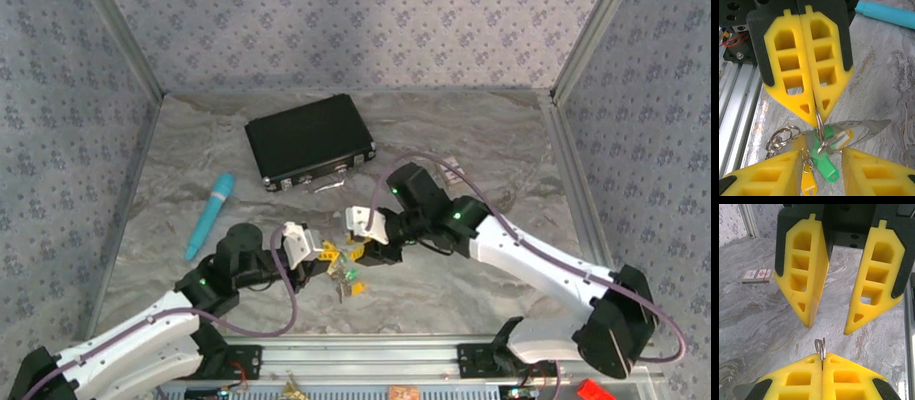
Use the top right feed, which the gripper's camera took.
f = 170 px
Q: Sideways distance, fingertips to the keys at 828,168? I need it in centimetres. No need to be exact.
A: right: 1 cm
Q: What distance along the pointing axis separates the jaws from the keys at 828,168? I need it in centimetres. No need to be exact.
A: 11 cm
